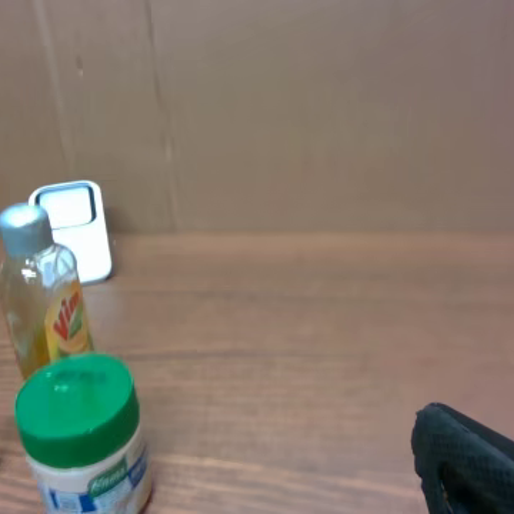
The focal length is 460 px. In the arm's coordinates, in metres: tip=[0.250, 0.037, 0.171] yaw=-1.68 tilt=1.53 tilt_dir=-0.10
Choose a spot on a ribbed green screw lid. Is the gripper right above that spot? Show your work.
Ribbed green screw lid: pixel (77, 407)
Where the gripper would land: below the picture
Offset right in the picture ~ -0.072 m
Offset up in the picture ~ 0.111 m
Picture right, in the arm's axes = (cos(yaw), sin(yaw)) = (cos(-1.68), sin(-1.68)) = (-0.109, -0.994)
Picture up, in the arm's axes = (-sin(yaw), cos(yaw)) = (0.994, -0.109)
Move = offset right * picture right + offset up * picture up = -0.072 * (-0.109, -0.994) + 0.111 * (0.994, -0.109) = (0.118, 0.059) m
Target = tip + move = (0.250, 0.037) + (0.118, 0.059) = (0.368, 0.096) m
Distance to move = sqrt(0.118**2 + 0.059**2) = 0.132 m
Lined up (within 0.02 m)? 0.132 >= 0.02, so no
